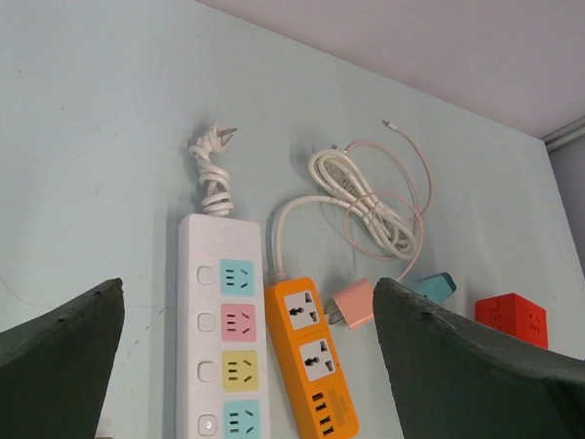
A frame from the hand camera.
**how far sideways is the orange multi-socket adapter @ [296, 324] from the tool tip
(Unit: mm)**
Right: 45 mm.

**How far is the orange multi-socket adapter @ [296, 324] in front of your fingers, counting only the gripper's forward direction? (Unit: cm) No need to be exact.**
12 cm.

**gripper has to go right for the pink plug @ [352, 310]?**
Yes.

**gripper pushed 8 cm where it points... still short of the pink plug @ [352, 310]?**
Yes.

